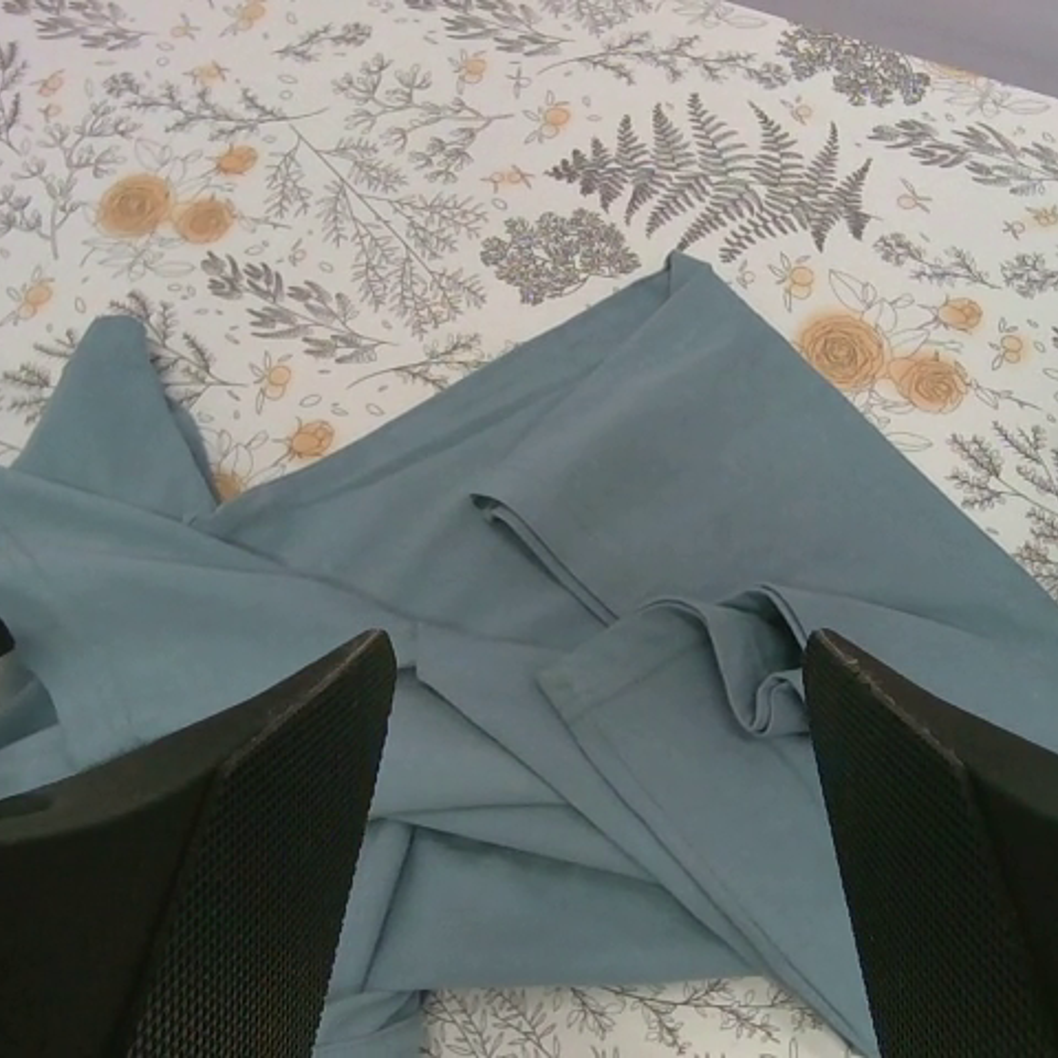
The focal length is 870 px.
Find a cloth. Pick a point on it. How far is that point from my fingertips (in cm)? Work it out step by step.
Where the fingertips would meet: pixel (596, 650), depth ≈ 14.9 cm
Cloth: pixel (600, 541), depth ≈ 35.4 cm
Forward = object depth - fingertip depth = 35.4 - 14.9 = 20.5 cm
Right of the fingertips ≈ 0.0 cm
Down from the fingertips ≈ -1.8 cm
Total distance = √(forward² + right² + down²) = √(20.5² + 0.0² + (-1.8)²) = 20.6 cm
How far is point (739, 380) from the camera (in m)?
0.378
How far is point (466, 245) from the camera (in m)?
0.416
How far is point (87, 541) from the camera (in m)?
0.336
